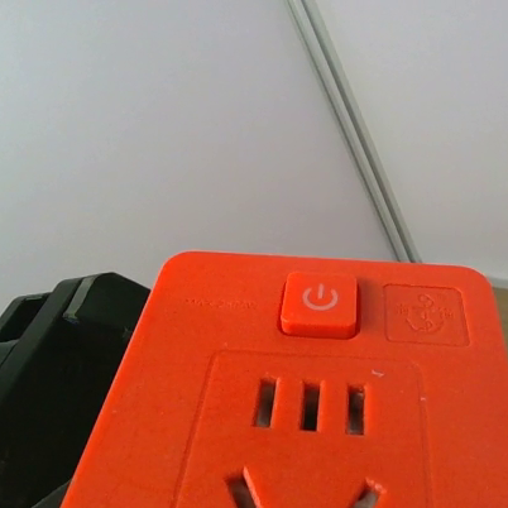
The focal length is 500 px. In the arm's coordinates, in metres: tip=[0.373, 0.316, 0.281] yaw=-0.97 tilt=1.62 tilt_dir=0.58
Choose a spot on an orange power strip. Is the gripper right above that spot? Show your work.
Orange power strip: at (308, 439)
Going straight down, the gripper lands at: (304, 475)
Offset right in the image ≈ 0.011 m
Offset up in the image ≈ -0.023 m (as if seen from straight overhead; perspective puts the point's pixel above the landing spot)
Image right, in the arm's axes = (cos(yaw), sin(yaw)) = (cos(-0.97), sin(-0.97)) = (0.565, -0.825)
Image up, in the arm's axes = (-sin(yaw), cos(yaw)) = (0.825, 0.565)
Move = offset right × image right + offset up × image up = 0.011 × (0.565, -0.825) + (-0.023) × (0.825, 0.565) = (-0.013, -0.022) m
Goal = tip + move = (0.373, 0.316) + (-0.013, -0.022) = (0.360, 0.294) m
Length of the move = √((-0.013)² + (-0.022)²) = 0.026 m
Lined up (within 0.02 m)? 0.026 ≥ 0.02, so no
